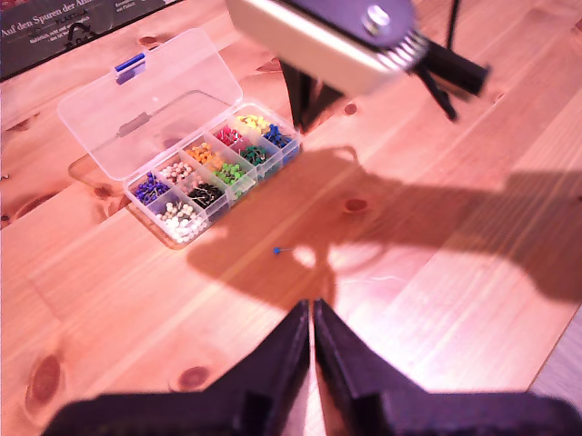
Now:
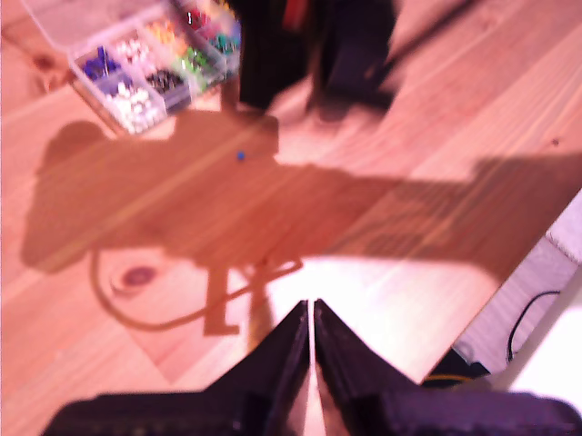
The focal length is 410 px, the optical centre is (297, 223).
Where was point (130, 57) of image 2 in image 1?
[175, 178]
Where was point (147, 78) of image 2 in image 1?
[190, 194]
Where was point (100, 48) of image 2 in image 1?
[149, 173]
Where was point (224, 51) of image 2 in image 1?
[254, 160]
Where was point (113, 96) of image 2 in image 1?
[162, 213]
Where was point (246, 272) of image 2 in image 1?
hidden
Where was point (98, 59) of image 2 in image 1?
[148, 183]
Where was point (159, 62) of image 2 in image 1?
[199, 178]
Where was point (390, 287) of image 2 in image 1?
[436, 364]
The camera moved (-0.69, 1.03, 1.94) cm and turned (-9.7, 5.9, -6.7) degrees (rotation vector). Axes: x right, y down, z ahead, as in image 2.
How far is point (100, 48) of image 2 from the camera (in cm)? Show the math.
In image 1: (149, 173)
Lens distortion: small
Without the rotation = (149, 173) rotated by (9.7, -5.9, 6.7) degrees = (104, 75)
Shift in y = 75 - 48 = 27 px
Pixels from centre = 75 - 223 = -148 px
Depth = (focal length · move down - pixels from centre · move ahead) / shift = (410 · 1.03 - (-148) · 1.94) / 27 = (422.3 - (-287.12)) / 27 = 709.42 / 27 = 26.3 cm
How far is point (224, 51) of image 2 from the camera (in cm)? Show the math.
In image 1: (254, 160)
Lens distortion: small
Without the rotation = (254, 160) rotated by (9.7, -5.9, 6.7) degrees = (220, 77)
Shift in y = 77 - 51 = 26 px
Pixels from centre = 77 - 223 = -146 px
Depth = (focal length · move down - pixels from centre · move ahead) / shift = (410 · 1.03 - (-146) · 1.94) / 26 = (422.3 - (-283.24)) / 26 = 705.54 / 26 = 27.1 cm
